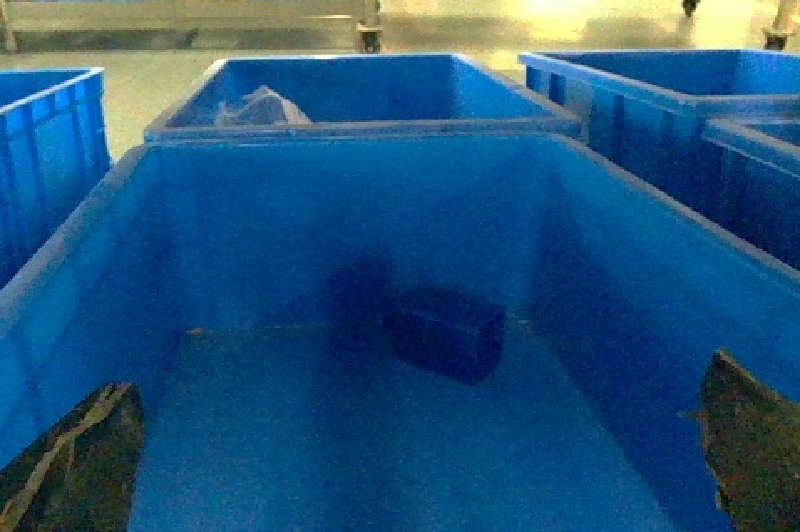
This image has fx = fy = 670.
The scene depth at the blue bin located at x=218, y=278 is 527mm.
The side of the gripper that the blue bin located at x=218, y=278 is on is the left.
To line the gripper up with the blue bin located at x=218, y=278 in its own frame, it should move 114mm to the left and 219mm down.
